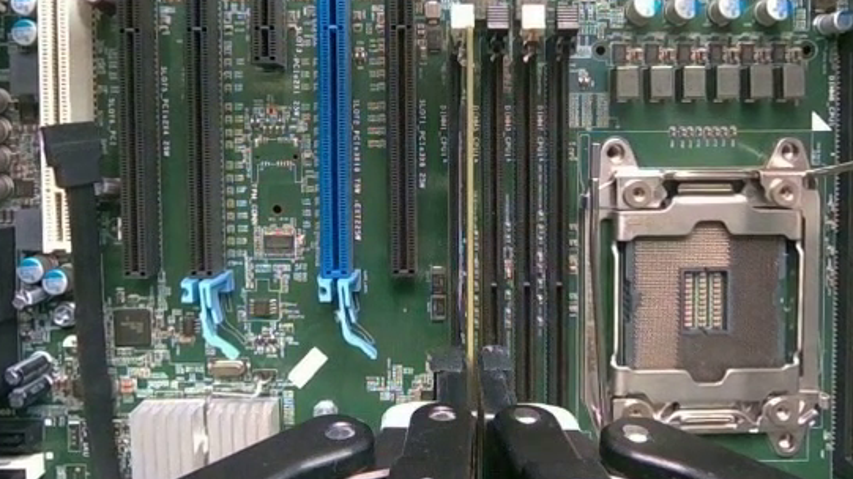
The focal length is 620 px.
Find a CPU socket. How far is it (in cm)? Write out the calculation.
Position in the image: (702, 254)
Opposite edges: (587, 300), (818, 295)
Span in pixels = √((818 - 587)² + (300 - 295)²) = 231 px
Real span ≈ 7.6 cm
Distance from the camera = focal length × real span / span in pixels = 620 × 7.6 / 231 = 20.4 cm
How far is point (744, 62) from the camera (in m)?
0.195
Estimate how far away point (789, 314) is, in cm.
19.7
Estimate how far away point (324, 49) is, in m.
0.186
